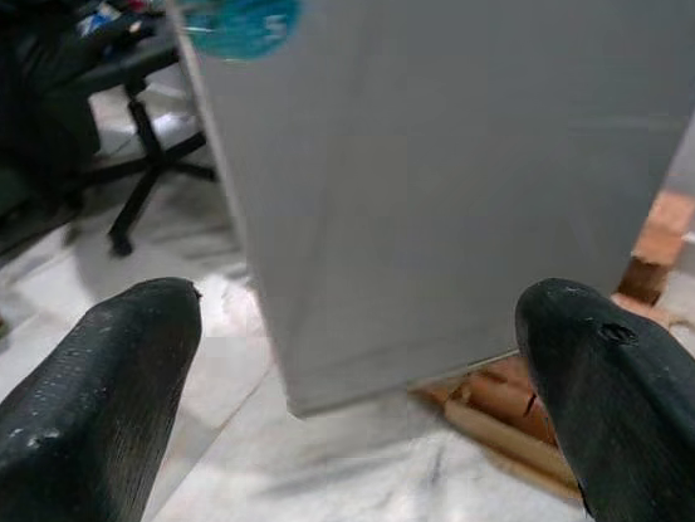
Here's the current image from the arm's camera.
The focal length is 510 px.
- Of the surface at (602, 492) and the surface at (141, 28), which has the smaller depth? Tell me briefly.
- The surface at (602, 492), by the look of it.
- Of the surface at (406, 502) and the surface at (607, 494), which has the smaller depth? Tell me briefly.
- The surface at (607, 494), by the look of it.
- Of the surface at (223, 400) and the surface at (660, 482), which has the smaller depth? Tell me briefly.
- The surface at (660, 482), by the look of it.
- What's the z-distance of the surface at (586, 364) from the camera, in mm? A rough figure will do. Tell me briefly.
- The camera is 78 millimetres from the surface at (586, 364).
- What's the distance between the surface at (223, 400) and the surface at (141, 28), in mm? A rough figure will do. Tell me briefly.
- ~734 millimetres
